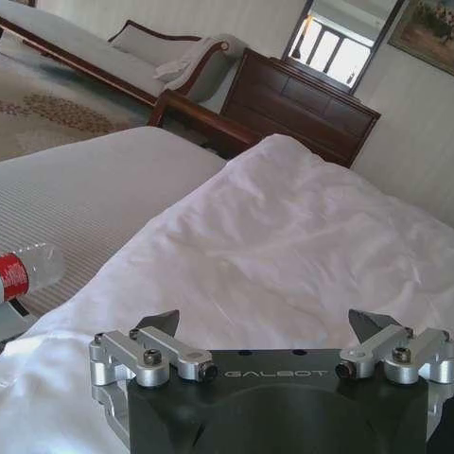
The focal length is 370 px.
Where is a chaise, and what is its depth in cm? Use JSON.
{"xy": [143, 61], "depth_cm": 316.1}
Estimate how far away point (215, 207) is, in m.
0.609
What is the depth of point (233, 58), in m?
2.796
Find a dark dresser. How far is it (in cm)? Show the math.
Location: (273, 98)
Edge pixels: (234, 79), (363, 143)
Size in pixels = sqrt((363 - 234)^2 + (143 - 79)^2) = 144 px
True size: about 111.3 cm
Distance = focal length * true size / size in pixels = 370 * 111.3 / 144 = 286.0 cm
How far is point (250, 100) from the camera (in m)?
2.912
